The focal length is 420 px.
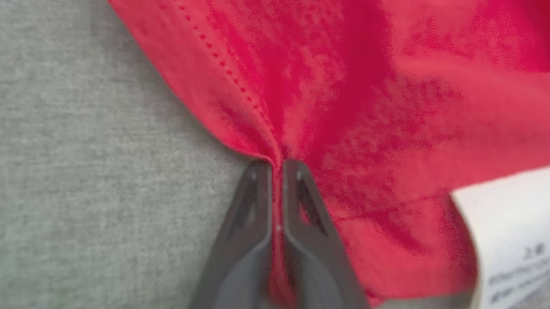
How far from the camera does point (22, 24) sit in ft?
0.334

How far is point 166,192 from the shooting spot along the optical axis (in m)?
0.091

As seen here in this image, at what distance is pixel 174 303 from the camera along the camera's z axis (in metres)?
0.082

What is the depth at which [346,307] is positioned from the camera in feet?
0.207

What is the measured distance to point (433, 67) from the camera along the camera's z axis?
0.088 metres

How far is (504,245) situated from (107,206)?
3.16 inches

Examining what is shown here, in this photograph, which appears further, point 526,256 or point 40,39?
point 40,39

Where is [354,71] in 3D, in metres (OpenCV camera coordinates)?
(0.018, -0.019, 0.094)

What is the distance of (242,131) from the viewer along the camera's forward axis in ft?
0.316

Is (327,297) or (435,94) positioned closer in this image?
(327,297)

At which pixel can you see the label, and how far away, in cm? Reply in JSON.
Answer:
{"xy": [519, 226], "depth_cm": 8.0}

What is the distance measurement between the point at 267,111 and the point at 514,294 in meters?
0.067

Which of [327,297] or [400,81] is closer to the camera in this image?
[327,297]

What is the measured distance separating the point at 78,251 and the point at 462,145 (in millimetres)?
82

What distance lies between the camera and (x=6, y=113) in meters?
0.091

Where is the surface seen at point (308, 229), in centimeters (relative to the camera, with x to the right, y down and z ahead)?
(0.6, 1.4, 7.8)

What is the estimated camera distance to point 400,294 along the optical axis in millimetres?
88

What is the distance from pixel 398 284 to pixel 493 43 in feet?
0.239
